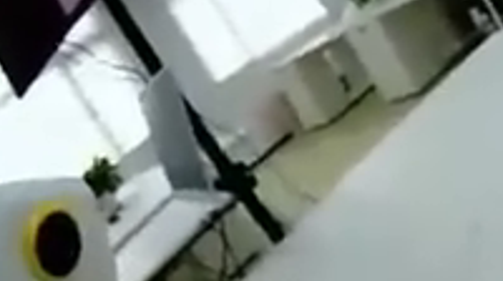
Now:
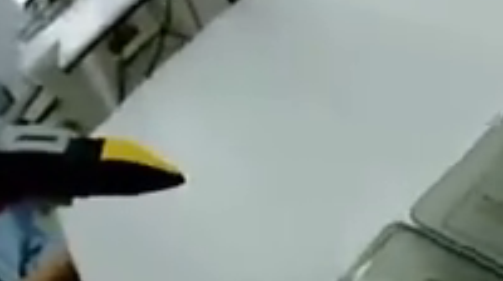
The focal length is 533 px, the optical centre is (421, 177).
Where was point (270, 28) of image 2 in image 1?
[331, 261]
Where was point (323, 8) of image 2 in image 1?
[383, 236]
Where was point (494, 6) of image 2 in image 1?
out of view
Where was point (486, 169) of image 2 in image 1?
out of view
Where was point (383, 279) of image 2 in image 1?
out of view
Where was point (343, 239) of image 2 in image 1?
out of view
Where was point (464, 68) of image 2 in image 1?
out of view
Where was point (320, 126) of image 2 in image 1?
out of view
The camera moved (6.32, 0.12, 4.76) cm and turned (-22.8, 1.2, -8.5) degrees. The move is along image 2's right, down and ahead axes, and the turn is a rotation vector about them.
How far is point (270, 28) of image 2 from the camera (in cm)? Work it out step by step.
In image 1: (331, 261)
Lens distortion: too large to triangulate
Depth by eye ≈ 63.5 cm
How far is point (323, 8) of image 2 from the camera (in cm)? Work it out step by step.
In image 1: (383, 236)
Lens distortion: too large to triangulate
Depth by eye ≈ 60.9 cm
